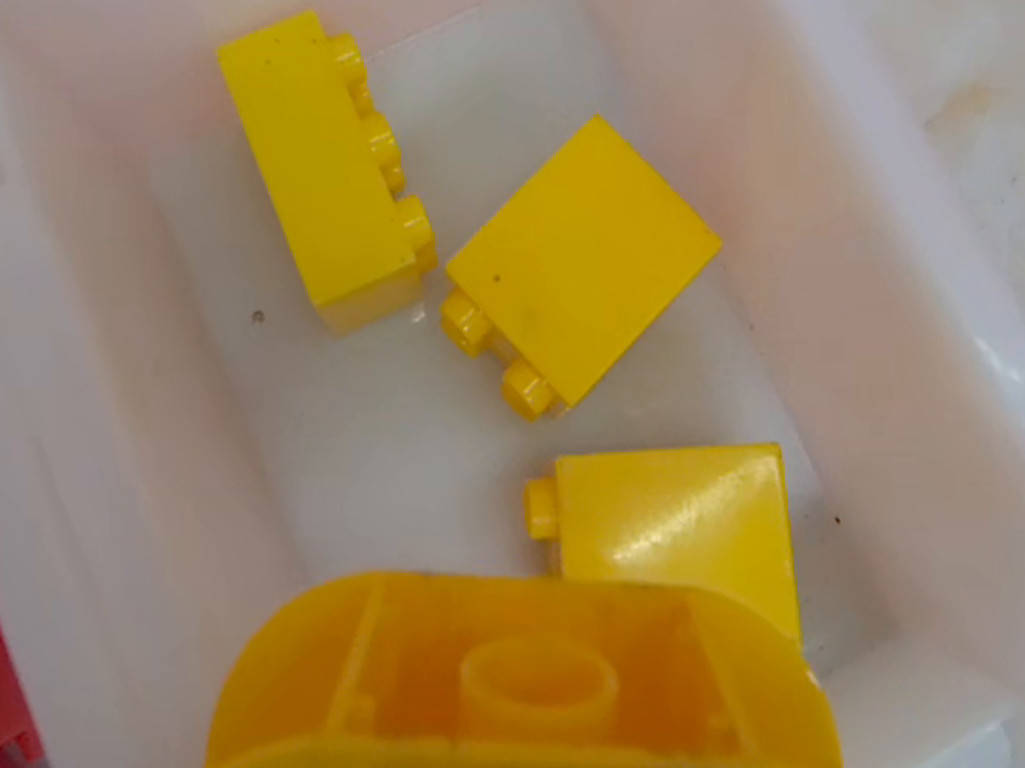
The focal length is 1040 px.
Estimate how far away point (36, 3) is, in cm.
14.9
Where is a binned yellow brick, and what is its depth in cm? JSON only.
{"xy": [293, 72], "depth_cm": 18.4}
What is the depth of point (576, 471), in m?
0.173
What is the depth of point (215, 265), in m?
0.209
